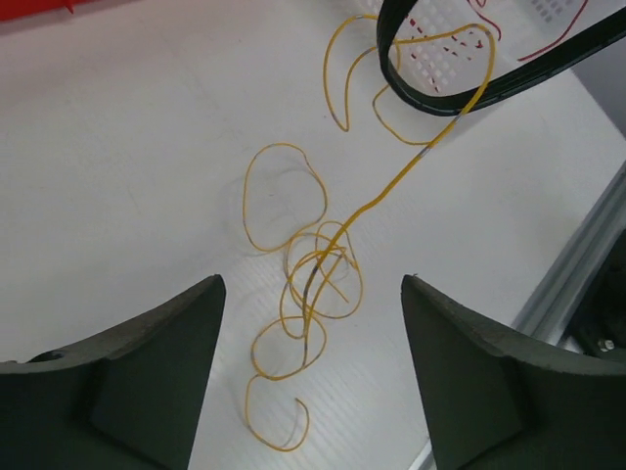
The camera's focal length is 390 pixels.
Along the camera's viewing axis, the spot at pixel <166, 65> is thirty-one centimetres out.
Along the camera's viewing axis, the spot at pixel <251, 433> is twenty-five centimetres out.
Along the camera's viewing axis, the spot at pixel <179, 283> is twenty-six centimetres out.
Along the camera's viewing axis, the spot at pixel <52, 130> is twenty-six centimetres out.
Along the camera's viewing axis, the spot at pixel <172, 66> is thirty-one centimetres out.
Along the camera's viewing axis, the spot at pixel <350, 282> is thirty-one centimetres out.
